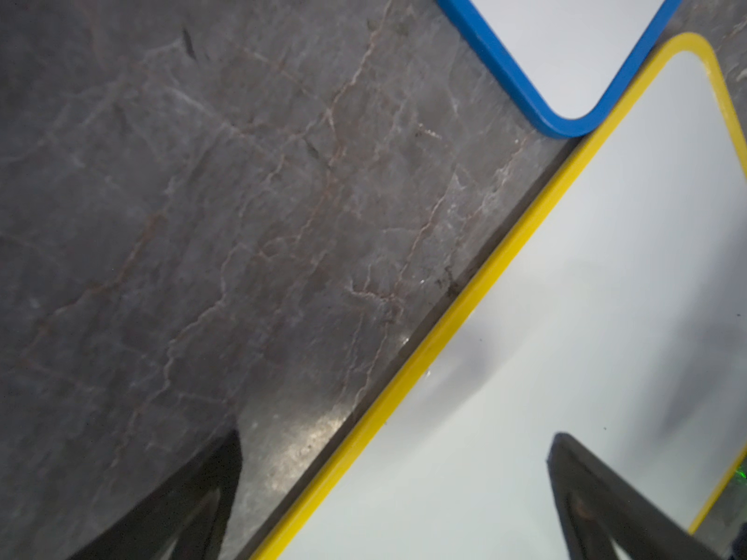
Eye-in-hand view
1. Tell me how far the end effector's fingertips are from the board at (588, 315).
9.4 centimeters
